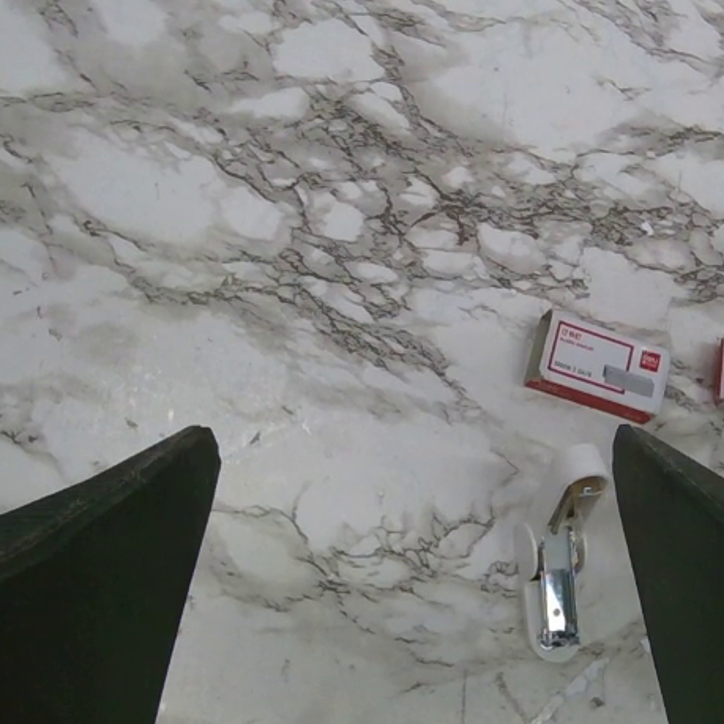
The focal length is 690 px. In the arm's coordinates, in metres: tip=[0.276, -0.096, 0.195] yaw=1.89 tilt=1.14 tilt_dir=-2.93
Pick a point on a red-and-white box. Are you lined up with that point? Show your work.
Red-and-white box: pixel (595, 366)
Spot straight below the gripper: (343, 490)
Offset right in the image ≈ 0.122 m
Offset up in the image ≈ 0.061 m
Image right, in the arm's axes = (cos(yaw), sin(yaw)) = (cos(1.89), sin(1.89)) = (-0.314, 0.949)
Image up, in the arm's axes = (-sin(yaw), cos(yaw)) = (-0.949, -0.314)
Move = offset right * image right + offset up * image up = 0.122 * (-0.314, 0.949) + 0.061 * (-0.949, -0.314) = (-0.096, 0.097) m
Target = tip + move = (0.276, -0.096) + (-0.096, 0.097) = (0.180, 0.001) m
Distance to move = sqrt((-0.096)^2 + 0.097^2) = 0.136 m
Lined up (within 0.02 m)? 0.136 >= 0.02, so no
